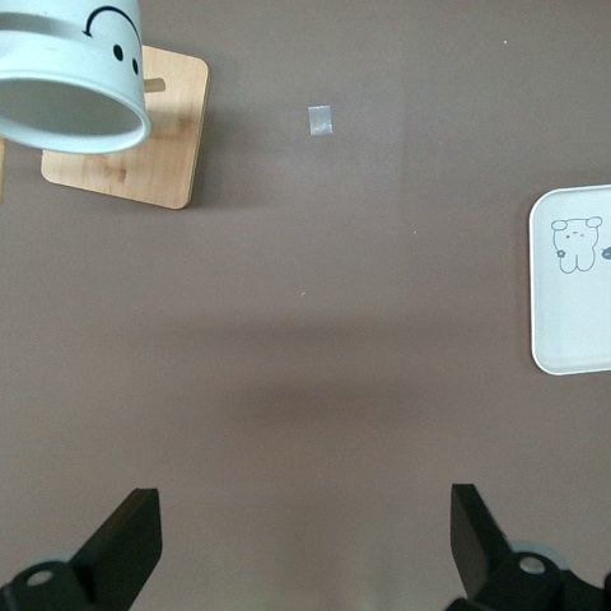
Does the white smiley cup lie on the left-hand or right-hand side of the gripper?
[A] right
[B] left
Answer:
[B]
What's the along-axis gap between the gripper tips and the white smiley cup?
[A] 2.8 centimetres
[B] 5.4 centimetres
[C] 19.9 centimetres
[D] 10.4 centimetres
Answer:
[D]
